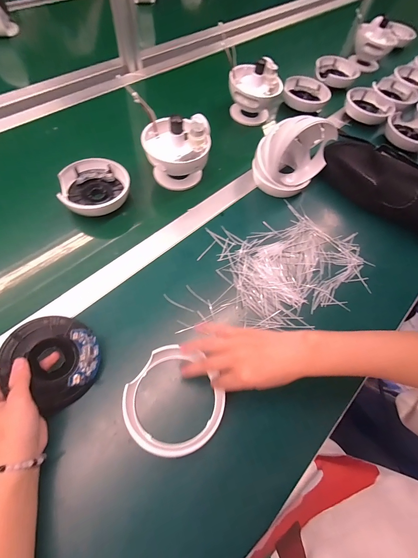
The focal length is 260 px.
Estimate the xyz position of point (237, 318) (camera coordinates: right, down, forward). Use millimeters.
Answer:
(42, 58, 392)

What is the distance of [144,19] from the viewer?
3.112 feet

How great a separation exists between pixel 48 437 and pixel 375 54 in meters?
1.200

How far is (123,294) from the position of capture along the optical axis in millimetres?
396

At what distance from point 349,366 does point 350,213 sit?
36.9 cm

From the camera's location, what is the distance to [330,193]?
563mm

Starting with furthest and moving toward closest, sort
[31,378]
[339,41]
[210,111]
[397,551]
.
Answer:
[339,41]
[210,111]
[31,378]
[397,551]

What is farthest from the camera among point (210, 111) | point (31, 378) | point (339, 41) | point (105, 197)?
point (339, 41)

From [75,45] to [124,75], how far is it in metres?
0.862

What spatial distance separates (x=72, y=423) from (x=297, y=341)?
27.8 centimetres

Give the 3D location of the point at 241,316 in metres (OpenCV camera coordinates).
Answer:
(0.049, 0.056, 0.395)

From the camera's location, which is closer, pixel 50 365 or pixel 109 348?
pixel 50 365

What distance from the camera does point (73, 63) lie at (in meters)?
1.268

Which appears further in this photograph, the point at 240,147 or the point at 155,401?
the point at 240,147

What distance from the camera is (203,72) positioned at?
640mm

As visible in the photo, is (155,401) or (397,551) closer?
(397,551)

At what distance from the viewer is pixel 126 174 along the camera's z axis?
0.467 m

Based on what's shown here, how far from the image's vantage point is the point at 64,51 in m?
1.215

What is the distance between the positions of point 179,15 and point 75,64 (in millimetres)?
555

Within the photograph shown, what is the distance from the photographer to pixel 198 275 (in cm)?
42.4

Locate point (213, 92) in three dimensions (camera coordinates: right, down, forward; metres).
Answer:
(0.011, -0.460, 0.652)

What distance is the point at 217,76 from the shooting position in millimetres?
624

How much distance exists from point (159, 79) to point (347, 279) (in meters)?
0.712
